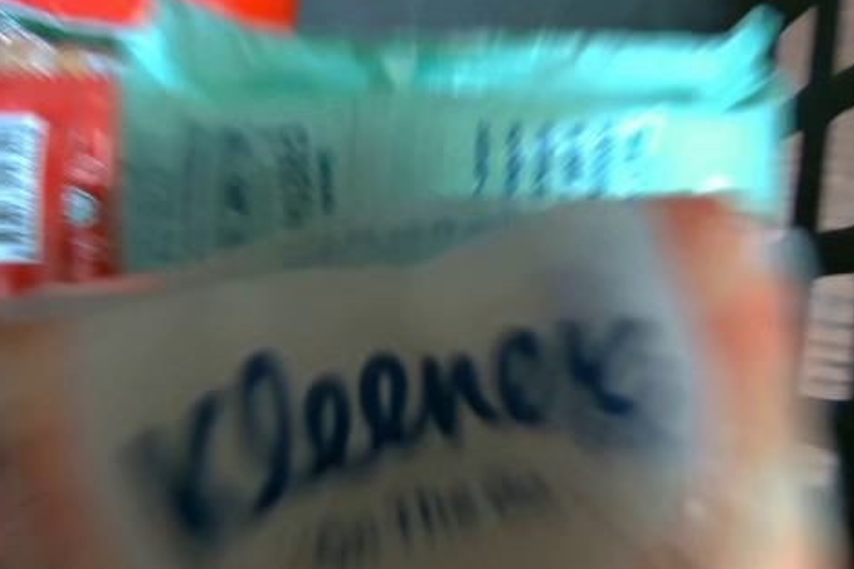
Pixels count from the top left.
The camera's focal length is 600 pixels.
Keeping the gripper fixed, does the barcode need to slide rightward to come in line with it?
Yes.
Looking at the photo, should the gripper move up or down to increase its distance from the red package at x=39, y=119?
Down.
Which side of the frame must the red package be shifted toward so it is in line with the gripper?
Right.
